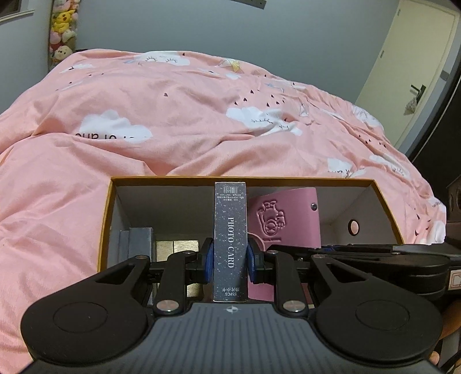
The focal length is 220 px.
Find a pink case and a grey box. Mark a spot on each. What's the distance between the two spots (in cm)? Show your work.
Pink case: pixel (284, 217), depth ≈ 18.9 cm
Grey box: pixel (229, 273), depth ≈ 12.7 cm
Gap in the image plane ≈ 5.6 cm
Depth gap = 18.9 - 12.7 = 6.2 cm
Total distance = √(gap in the image plane² + depth gap²) = √(5.6² + 6.2²) = 8.4 cm
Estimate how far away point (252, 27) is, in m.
1.480
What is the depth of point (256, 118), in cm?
52.9
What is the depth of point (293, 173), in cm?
40.9
